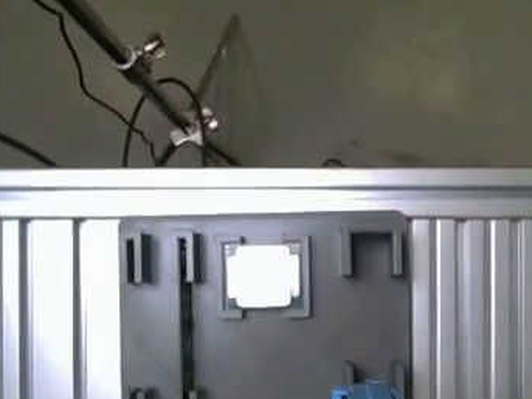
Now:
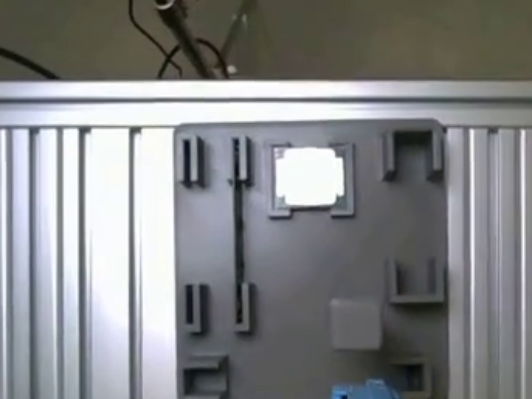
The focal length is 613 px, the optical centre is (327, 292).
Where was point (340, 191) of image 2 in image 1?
[295, 292]
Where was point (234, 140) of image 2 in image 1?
[181, 240]
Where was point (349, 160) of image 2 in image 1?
[305, 257]
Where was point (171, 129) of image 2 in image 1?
[116, 221]
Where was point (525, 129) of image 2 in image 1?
[494, 220]
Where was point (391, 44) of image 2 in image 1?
[377, 73]
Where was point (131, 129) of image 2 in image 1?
[74, 220]
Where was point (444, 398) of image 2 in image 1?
out of view
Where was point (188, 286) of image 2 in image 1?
[133, 393]
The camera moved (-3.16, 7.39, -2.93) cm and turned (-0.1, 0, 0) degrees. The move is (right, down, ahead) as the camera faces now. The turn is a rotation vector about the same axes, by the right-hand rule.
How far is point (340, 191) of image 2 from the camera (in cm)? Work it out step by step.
Match in image 1: (295, 292)
Lens distortion: small
Corrected for the turn = (295, 292) rotated by (0.1, 0, 0) degrees = (295, 291)
Parallax in y = 291 - 191 = 100 px
Pixels from centre = 291 - 292 = -1 px
Depth = (focal length * move down - pixels from centre * move ahead) / parallax = (613 * 7.39 - (-1) * (-2.93)) / 100 = (4530.07 - 2.93) / 100 = 4527.14 / 100 = 45.3 cm
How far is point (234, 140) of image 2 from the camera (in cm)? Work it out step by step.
Match in image 1: (181, 240)
Lens distortion: small
Corrected for the turn = (181, 240) rotated by (0.1, 0, 0) degrees = (181, 239)
Parallax in y = 239 - 140 = 99 px
Pixels from centre = 239 - 292 = -53 px
Depth = (focal length * move down - pixels from centre * move ahead) / parallax = (613 * 7.39 - (-53) * (-2.93)) / 99 = (4530.07 - 155.29) / 99 = 4374.78 / 99 = 44.2 cm
